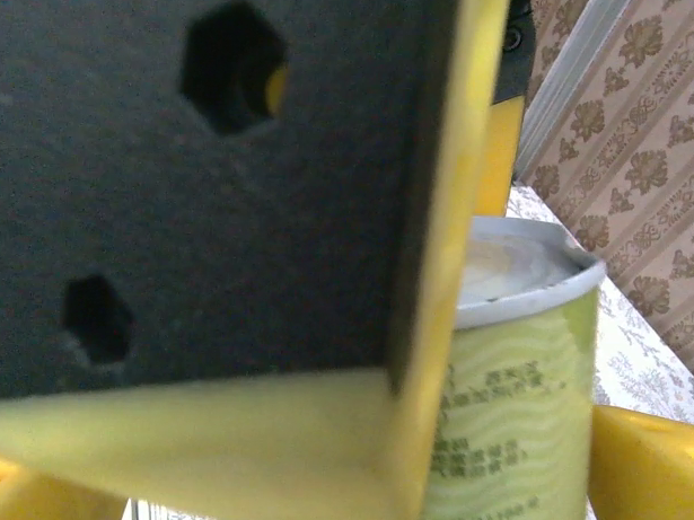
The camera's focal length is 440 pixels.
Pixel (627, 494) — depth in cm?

7.6 centimeters.

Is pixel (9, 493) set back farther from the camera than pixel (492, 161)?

Nope.

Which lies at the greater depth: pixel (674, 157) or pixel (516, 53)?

Pixel (674, 157).

